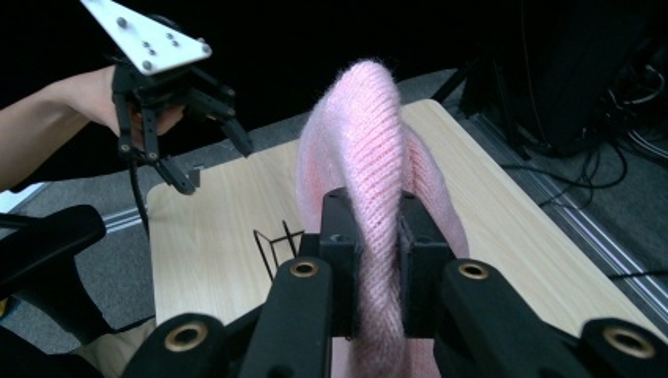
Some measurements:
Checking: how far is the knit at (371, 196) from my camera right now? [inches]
around 4 in

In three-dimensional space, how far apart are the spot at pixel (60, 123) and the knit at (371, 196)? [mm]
around 425 mm

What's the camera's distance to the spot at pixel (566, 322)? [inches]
around 17 in

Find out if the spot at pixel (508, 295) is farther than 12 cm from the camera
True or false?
false

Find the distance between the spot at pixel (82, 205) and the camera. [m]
around 0.56 m

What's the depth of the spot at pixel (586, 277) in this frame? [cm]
around 48 cm

